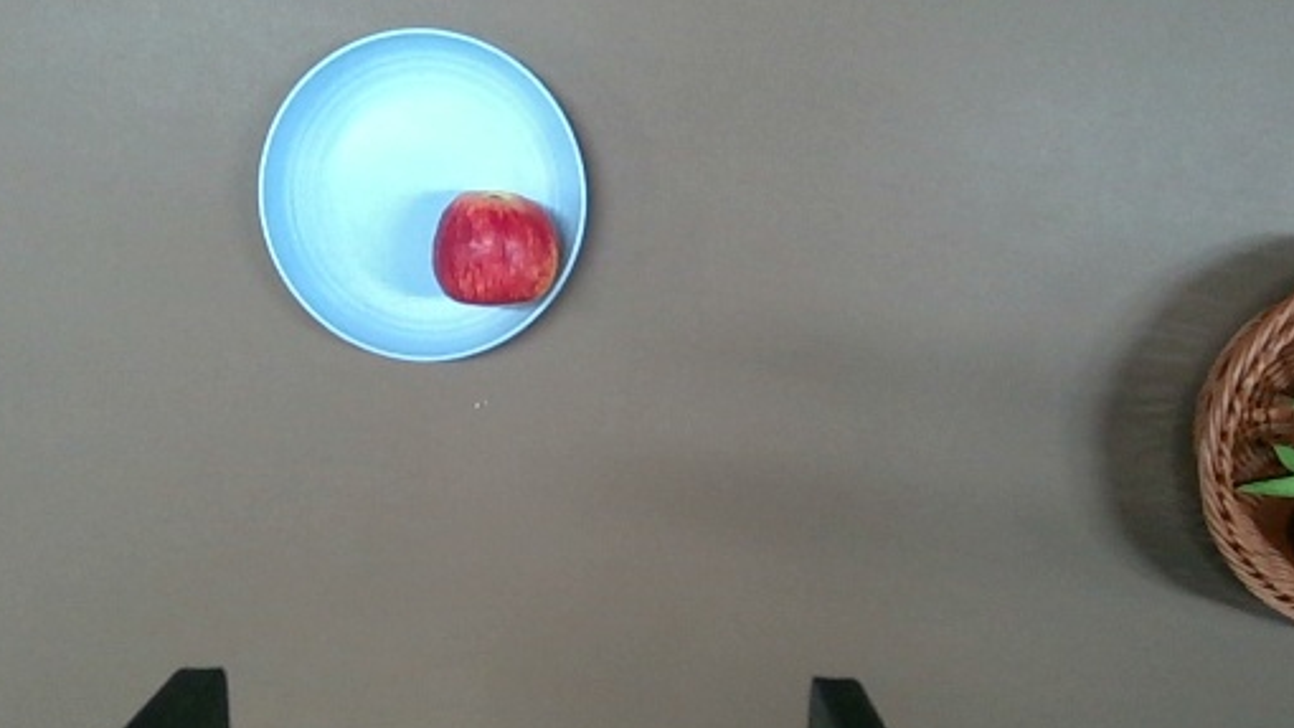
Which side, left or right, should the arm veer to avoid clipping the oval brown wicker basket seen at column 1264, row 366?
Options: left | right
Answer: left
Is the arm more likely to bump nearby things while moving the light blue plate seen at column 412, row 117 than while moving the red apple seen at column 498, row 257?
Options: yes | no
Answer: yes
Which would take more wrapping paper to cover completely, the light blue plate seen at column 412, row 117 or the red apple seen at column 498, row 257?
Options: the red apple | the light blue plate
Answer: the light blue plate
